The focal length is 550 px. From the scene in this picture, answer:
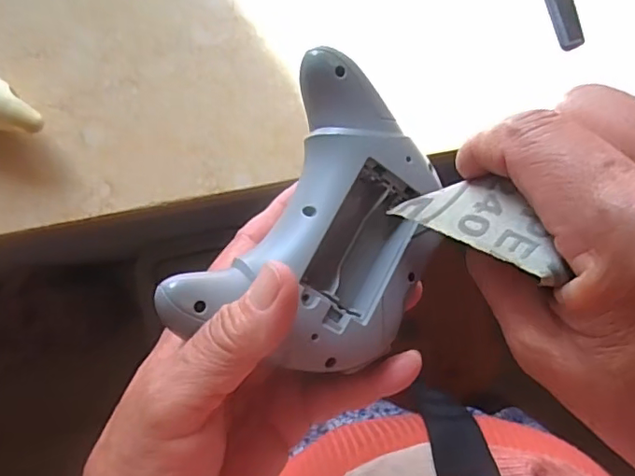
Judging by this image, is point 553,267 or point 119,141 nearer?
point 553,267

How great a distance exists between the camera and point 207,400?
0.185m

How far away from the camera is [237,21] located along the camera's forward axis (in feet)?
1.144

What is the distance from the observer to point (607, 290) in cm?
12.7

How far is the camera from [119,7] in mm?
336

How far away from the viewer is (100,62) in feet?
1.096

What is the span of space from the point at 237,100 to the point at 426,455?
0.781 ft

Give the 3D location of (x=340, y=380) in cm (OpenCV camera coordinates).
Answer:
(1.0, 6.1, 23.4)

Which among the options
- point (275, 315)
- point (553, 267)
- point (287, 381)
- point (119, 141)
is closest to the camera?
point (553, 267)

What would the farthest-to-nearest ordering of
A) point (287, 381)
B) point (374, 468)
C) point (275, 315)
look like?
point (374, 468), point (287, 381), point (275, 315)

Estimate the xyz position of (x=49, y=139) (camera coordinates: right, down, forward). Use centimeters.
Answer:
(-16.0, -5.9, 32.7)

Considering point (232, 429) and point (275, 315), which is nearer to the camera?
point (275, 315)

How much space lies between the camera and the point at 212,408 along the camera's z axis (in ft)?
0.614

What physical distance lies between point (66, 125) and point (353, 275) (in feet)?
0.669

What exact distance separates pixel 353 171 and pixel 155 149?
162mm

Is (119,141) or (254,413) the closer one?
(254,413)

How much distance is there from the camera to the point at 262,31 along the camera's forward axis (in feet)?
1.153

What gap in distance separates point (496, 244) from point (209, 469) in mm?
128

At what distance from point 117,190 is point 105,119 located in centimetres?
4.4

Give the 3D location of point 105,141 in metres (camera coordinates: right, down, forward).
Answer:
(-0.128, -0.059, 0.333)

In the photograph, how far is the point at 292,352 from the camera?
0.700 feet

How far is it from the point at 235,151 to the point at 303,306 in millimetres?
161

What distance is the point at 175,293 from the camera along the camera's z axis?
194 millimetres
